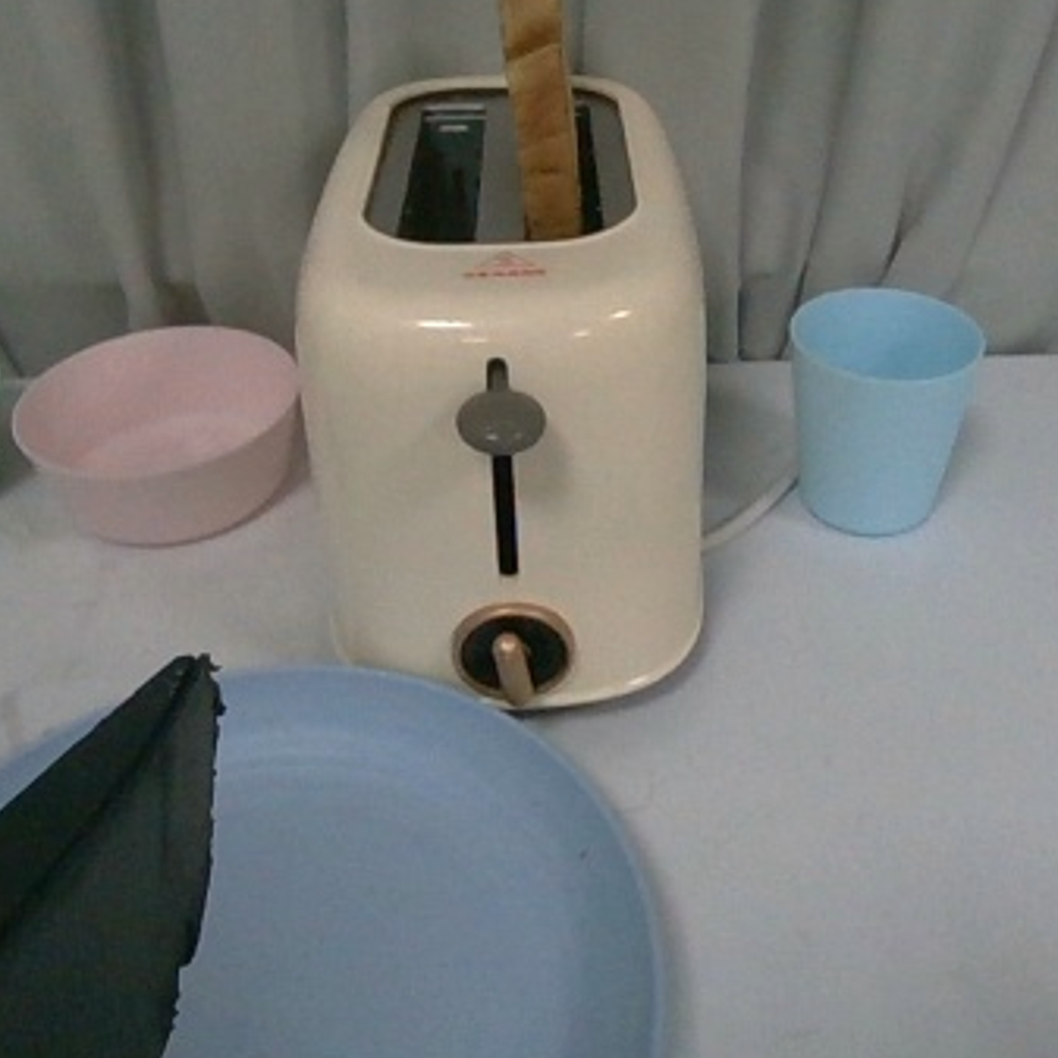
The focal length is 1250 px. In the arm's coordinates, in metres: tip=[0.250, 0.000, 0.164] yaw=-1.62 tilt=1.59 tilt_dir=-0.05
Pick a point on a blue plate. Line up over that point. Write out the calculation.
Blue plate: at (406, 921)
Spot straight below the gripper: below the picture
Gap right in the picture ≈ -0.060 m
Gap up in the picture ≈ 0.167 m
Picture right, in the arm's axes = (cos(yaw), sin(yaw)) = (cos(-1.62), sin(-1.62)) = (-0.049, -0.999)
Picture up, in the arm's axes = (-sin(yaw), cos(yaw)) = (0.999, -0.049)
Move = gap right × picture right + gap up × picture up = -0.060 × (-0.049, -0.999) + 0.167 × (0.999, -0.049) = (0.170, 0.052) m
Target = tip + move = (0.250, 0.000) + (0.170, 0.052) = (0.420, 0.052) m
Length of the move = √(0.170² + 0.052²) = 0.178 m
Lined up to begin with (within 0.02 m)? 0.178 ≥ 0.02, so no
